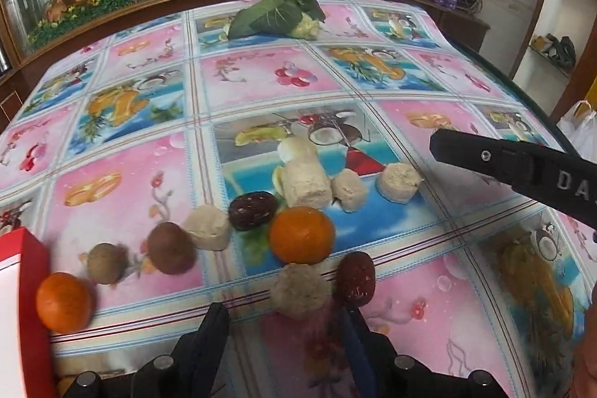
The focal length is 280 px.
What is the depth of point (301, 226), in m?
0.122
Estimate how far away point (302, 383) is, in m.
0.111
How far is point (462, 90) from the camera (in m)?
0.259
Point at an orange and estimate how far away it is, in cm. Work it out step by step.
Location: (300, 234)
Edge pixels: (269, 233), (334, 237)
Apparent size = √((334 - 269)² + (237 - 233)²) = 65 px
Actual size ≈ 3.0 cm
Depth = focal length × actual size / apparent size = 280 × 3.0 / 65 = 12.9 cm
